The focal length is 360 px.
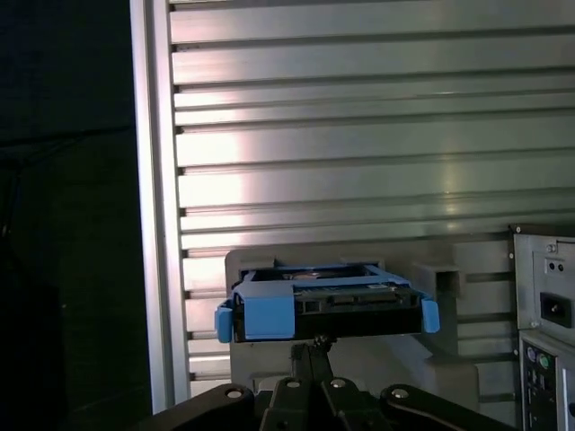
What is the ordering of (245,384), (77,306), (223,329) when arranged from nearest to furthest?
1. (223,329)
2. (245,384)
3. (77,306)

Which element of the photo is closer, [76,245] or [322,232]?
[322,232]

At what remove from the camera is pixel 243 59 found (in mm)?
340

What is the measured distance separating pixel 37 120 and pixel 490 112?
131.0 centimetres

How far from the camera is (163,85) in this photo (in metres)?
0.340

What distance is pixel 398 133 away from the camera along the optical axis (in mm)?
342

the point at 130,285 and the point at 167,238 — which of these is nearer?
the point at 167,238

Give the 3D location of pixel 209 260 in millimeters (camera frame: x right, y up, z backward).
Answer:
(-75, -40, -341)

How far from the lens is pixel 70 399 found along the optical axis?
1123 millimetres

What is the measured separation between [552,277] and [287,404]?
311 mm

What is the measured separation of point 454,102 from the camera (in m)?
0.343

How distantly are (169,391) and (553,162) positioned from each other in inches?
17.20

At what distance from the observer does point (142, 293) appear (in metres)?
1.127

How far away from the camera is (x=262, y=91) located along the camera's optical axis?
1.118 feet

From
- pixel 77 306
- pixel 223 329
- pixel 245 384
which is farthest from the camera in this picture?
pixel 77 306

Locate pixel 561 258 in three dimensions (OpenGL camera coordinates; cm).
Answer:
(23.1, -3.3, -29.7)

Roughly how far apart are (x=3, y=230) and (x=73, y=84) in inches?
20.02

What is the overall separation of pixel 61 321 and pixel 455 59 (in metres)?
1.274

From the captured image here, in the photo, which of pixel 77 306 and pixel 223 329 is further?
pixel 77 306

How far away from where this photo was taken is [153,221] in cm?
34.0

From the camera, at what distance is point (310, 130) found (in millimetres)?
341

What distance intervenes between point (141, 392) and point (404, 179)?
3.760 feet

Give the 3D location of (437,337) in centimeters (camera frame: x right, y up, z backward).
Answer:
(14.5, -11.3, -33.9)
